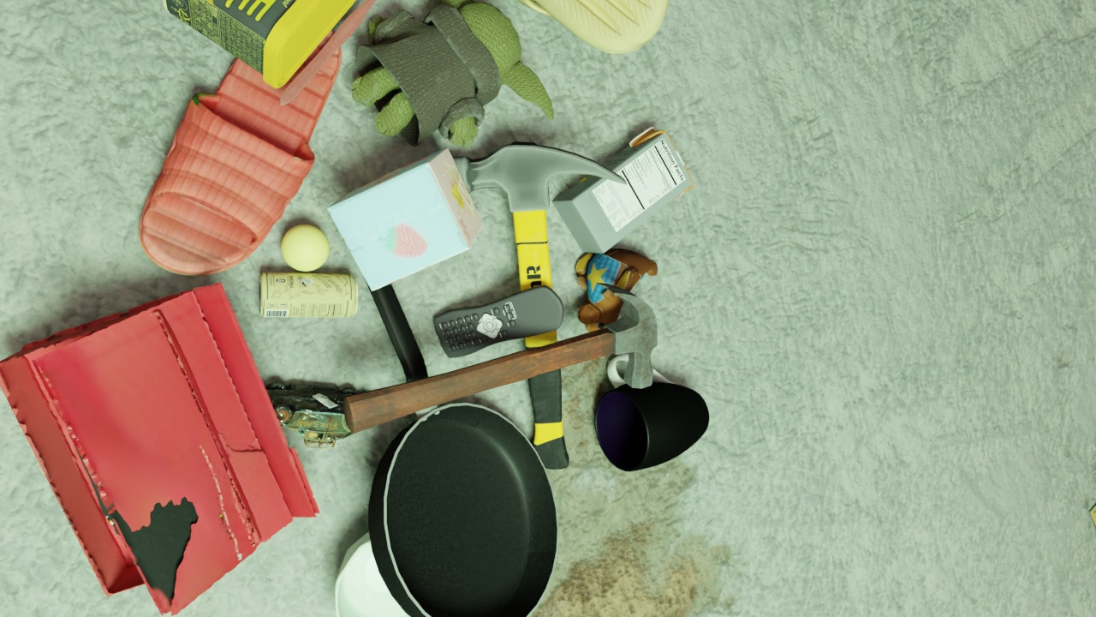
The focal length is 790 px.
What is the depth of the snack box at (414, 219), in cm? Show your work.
Opposite edges: (347, 248), (469, 193)
Actual size ≈ 11.4 cm
Size in the image = √((469 - 347)² + (248 - 193)²) = 134 px
Distance = focal length × actual size / size in the image = 790 × 11.4 / 134 = 67.2 cm
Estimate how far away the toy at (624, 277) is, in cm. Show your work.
Opposite edges: (574, 271), (657, 271)
Actual size ≈ 8.5 cm
Size in the image = 657 - 574 = 83 px
Distance = focal length × actual size / size in the image = 790 × 8.5 / 83 = 80.9 cm
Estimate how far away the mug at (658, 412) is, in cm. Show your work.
Opposite edges: (631, 355), (631, 471)
Actual size ≈ 11.9 cm
Size in the image = 471 - 355 = 116 px
Distance = focal length × actual size / size in the image = 790 × 11.9 / 116 = 81.0 cm
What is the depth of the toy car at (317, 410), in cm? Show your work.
Opposite edges: (266, 392), (357, 392)
Actual size ≈ 8.0 cm
Size in the image = 357 - 266 = 91 px
Distance = focal length × actual size / size in the image = 790 × 8.0 / 91 = 69.5 cm
